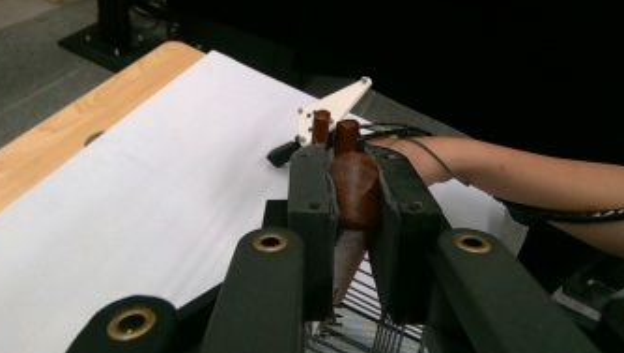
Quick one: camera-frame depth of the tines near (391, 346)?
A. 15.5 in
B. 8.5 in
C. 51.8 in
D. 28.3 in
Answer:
A. 15.5 in
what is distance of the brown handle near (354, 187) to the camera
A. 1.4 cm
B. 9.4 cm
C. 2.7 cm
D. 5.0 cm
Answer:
B. 9.4 cm
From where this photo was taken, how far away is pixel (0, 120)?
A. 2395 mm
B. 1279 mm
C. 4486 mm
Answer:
B. 1279 mm
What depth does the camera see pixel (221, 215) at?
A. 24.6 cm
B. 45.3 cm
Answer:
B. 45.3 cm
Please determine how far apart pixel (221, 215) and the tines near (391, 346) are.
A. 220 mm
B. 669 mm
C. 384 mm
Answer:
A. 220 mm
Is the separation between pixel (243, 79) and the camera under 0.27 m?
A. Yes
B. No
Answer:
B. No
